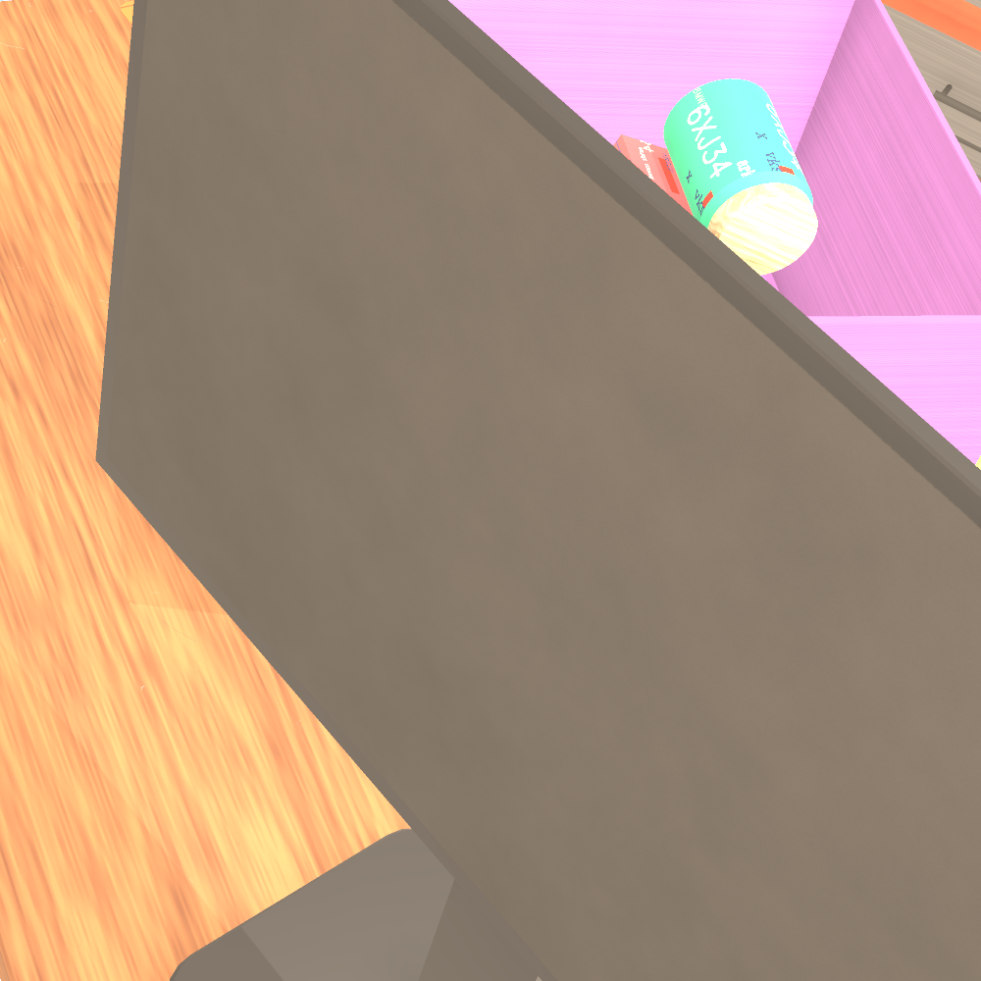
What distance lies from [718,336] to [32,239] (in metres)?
0.768

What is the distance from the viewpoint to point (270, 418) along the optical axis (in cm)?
81.3

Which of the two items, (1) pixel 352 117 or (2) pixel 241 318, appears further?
(2) pixel 241 318

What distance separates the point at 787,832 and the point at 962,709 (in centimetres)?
10.5

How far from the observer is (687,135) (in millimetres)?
1185

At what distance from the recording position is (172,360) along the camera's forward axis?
2.815ft

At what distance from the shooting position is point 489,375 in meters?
0.686

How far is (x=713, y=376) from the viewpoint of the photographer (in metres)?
0.599

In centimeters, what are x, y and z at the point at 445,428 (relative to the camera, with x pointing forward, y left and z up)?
(71.9, 1.6, 2.2)

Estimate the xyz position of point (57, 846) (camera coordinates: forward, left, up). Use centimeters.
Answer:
(99.0, 21.0, -17.3)

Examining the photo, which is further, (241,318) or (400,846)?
(400,846)

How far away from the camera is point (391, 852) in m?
1.013

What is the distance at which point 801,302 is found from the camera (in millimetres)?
1338

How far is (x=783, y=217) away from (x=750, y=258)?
0.033m

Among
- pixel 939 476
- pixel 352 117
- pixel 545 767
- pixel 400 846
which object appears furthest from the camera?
pixel 400 846

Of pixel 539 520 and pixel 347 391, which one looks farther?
pixel 347 391

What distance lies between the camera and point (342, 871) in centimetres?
100.0

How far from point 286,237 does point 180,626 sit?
0.390m

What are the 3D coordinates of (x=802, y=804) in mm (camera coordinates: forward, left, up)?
(646, -99, -100)

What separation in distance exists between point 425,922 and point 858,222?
52.8 centimetres

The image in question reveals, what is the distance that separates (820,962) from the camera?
2.204 ft

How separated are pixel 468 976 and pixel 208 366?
29.0cm

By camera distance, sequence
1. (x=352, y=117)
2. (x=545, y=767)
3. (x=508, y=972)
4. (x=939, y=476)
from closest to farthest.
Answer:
(x=939, y=476) < (x=352, y=117) < (x=545, y=767) < (x=508, y=972)
